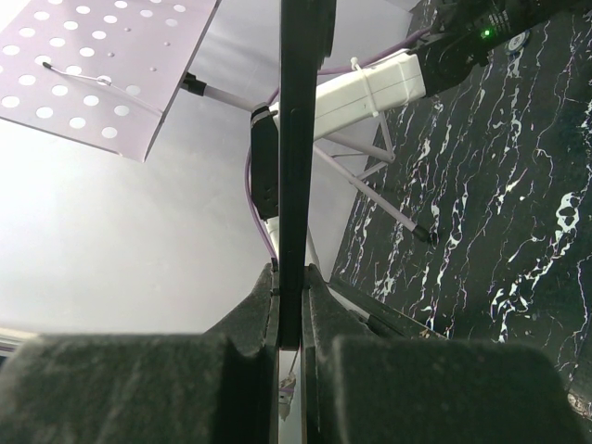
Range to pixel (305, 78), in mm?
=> Pixel (305, 78) sits about 78 mm away.
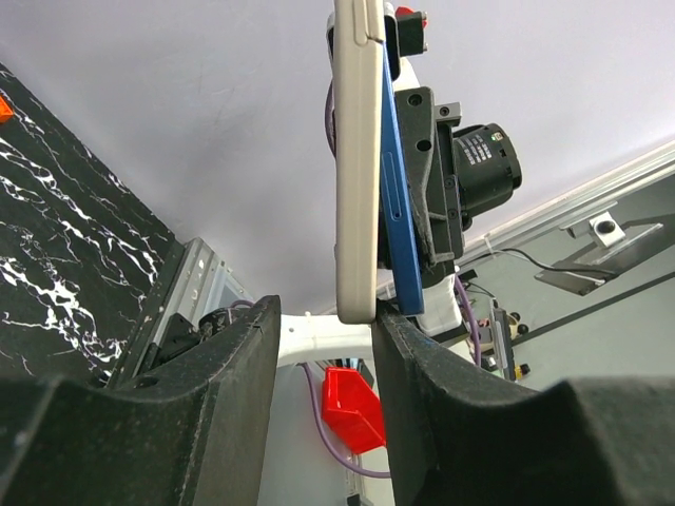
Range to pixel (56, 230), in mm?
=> Pixel (56, 230) sits about 486 mm away.
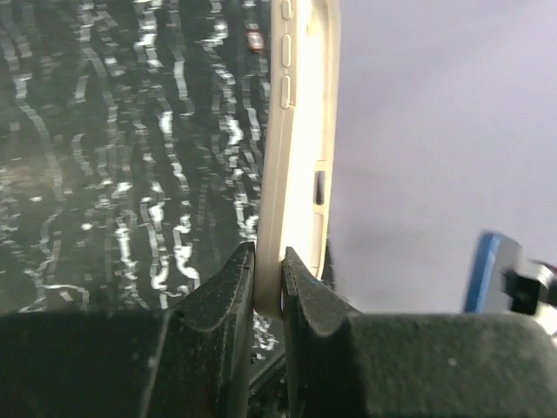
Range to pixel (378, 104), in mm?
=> Pixel (378, 104) sits about 657 mm away.
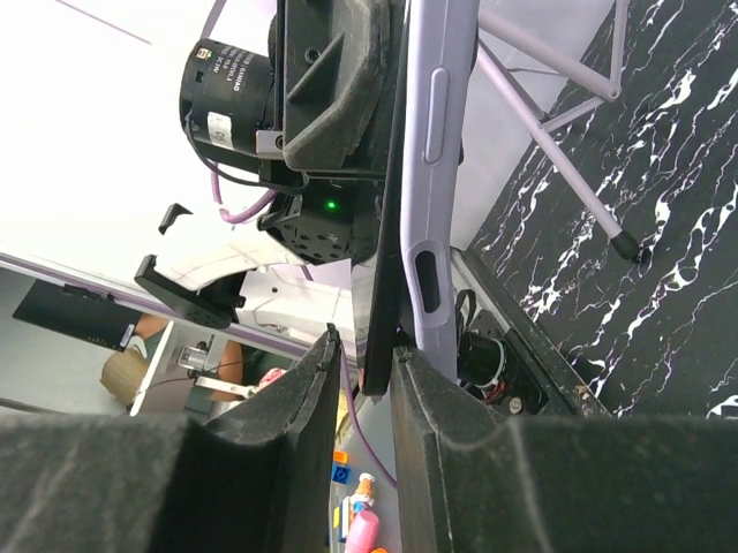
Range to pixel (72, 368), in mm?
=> Pixel (72, 368) sits about 2925 mm away.
